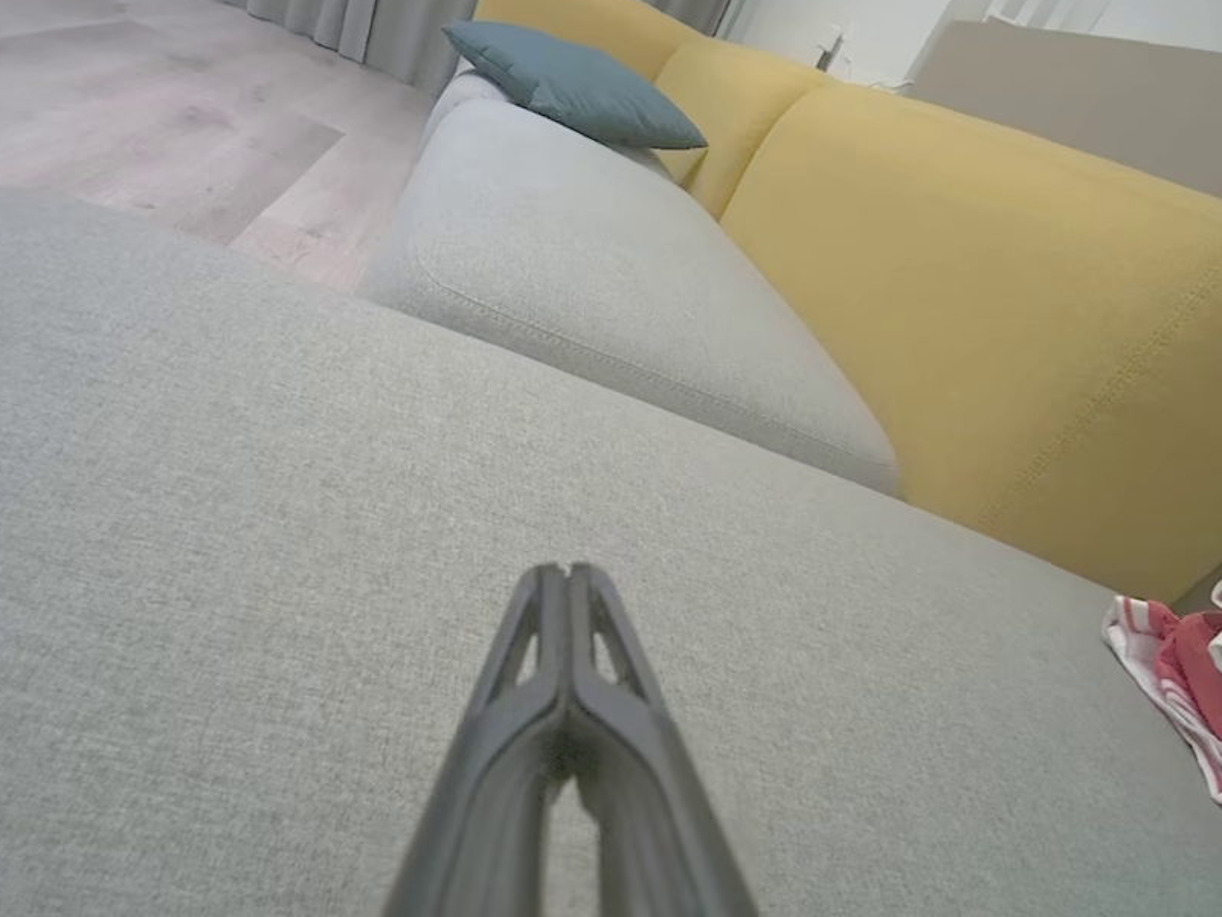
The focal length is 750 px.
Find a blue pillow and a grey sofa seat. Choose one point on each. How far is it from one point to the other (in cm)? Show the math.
Blue pillow: at (559, 75), depth: about 155.9 cm
Grey sofa seat: at (78, 510), depth: about 22.1 cm
Difference in the image plane: about 94.9 cm
Depth difference = 155.9 - 22.1 = 133.8 cm
Distance = sqrt(difference in the image plane^2 + depth difference^2) = sqrt(94.9^2 + 133.8^2) = 164.0 cm
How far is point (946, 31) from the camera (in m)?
1.603
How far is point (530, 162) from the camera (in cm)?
99.8
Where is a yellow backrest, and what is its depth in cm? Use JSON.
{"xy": [1102, 342], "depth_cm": 65.6}
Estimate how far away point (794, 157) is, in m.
1.364
